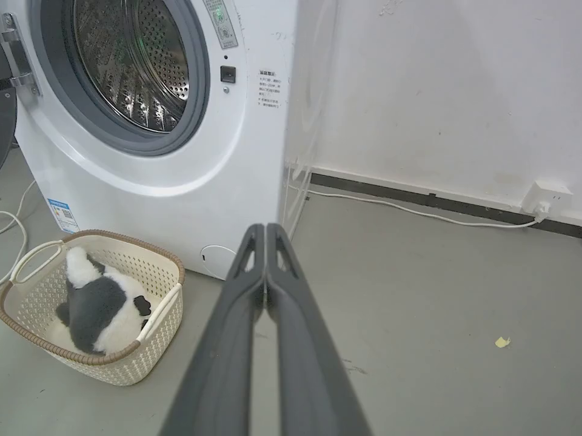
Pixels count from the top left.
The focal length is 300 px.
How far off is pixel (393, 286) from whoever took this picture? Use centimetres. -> about 77.8 centimetres
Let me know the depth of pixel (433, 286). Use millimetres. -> about 791 millimetres
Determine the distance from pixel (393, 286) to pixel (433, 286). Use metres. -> about 0.104 metres
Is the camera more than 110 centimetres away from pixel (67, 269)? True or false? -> false
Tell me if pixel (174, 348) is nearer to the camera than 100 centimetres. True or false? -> true
